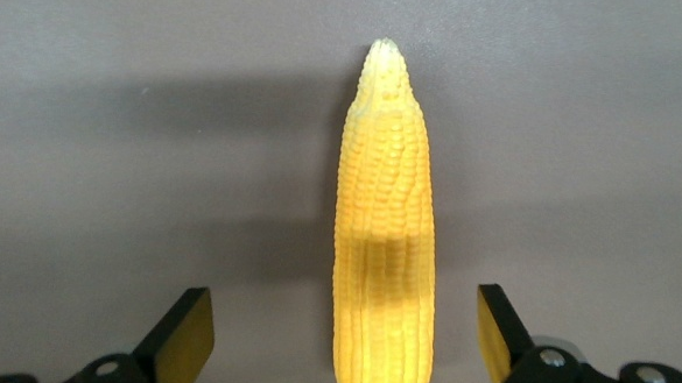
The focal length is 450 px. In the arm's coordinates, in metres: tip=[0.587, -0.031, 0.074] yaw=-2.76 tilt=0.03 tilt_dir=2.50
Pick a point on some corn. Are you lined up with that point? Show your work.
Corn: pixel (385, 219)
Going straight down, the gripper lands at: (348, 261)
Offset right in the image: about 0.015 m
Offset up in the image: about 0.019 m
Image right, in the arm's axes = (cos(yaw), sin(yaw)) = (cos(-2.76), sin(-2.76)) = (-0.928, -0.372)
Image up, in the arm's axes = (-sin(yaw), cos(yaw)) = (0.372, -0.928)
Move = offset right * image right + offset up * image up = 0.015 * (-0.928, -0.372) + 0.019 * (0.372, -0.928) = (-0.007, -0.023) m
Goal = tip + move = (0.587, -0.031) + (-0.007, -0.023) = (0.580, -0.054) m
Length of the move = sqrt((-0.007)^2 + (-0.023)^2) = 0.024 m
Lined up (within 0.02 m)? 0.024 >= 0.02, so no
